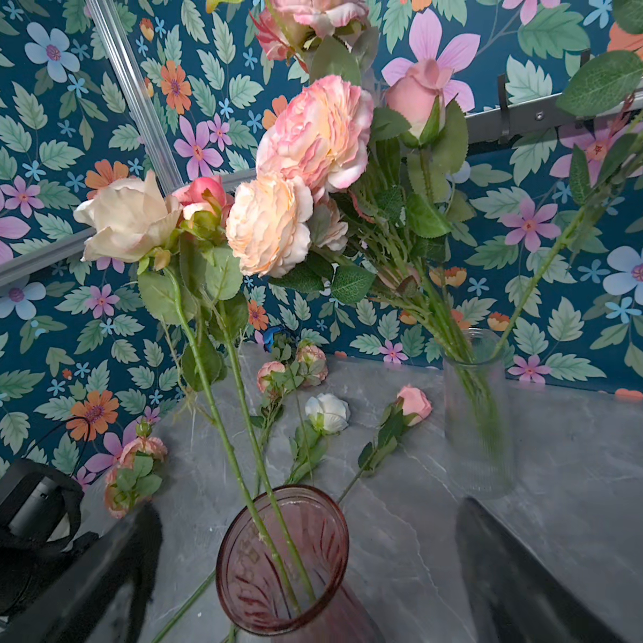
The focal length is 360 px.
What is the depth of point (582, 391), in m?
0.567
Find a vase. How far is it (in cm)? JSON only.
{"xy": [256, 604], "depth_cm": 25.8}
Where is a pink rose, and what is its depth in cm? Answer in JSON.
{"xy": [317, 139], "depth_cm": 23.3}
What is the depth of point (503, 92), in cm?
43.7
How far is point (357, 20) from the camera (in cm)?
22.7
